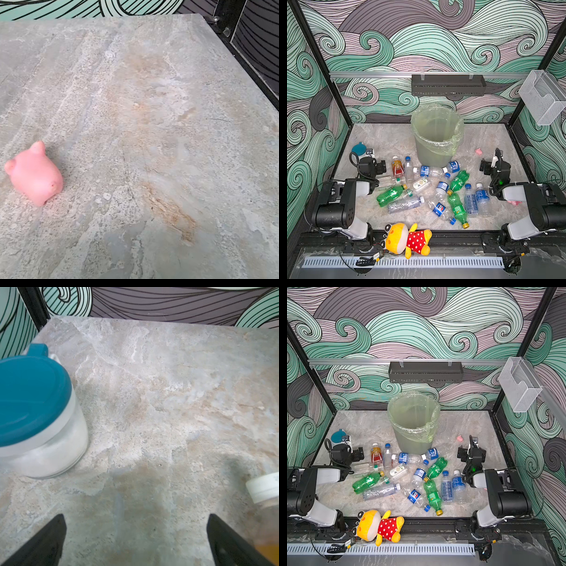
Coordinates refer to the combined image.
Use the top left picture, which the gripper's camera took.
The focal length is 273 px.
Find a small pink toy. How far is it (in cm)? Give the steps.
Position in the image: (34, 172)
Edge pixels: (21, 152), (48, 200)
Size in pixels = √((48 - 21)² + (200 - 152)²) = 55 px
Physical size ≈ 3.9 cm
Depth = focal length × physical size / size in pixels = 273 × 3.9 / 55 = 19.4 cm
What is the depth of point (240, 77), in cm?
31.8
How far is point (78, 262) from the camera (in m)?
0.178
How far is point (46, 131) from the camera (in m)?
0.250
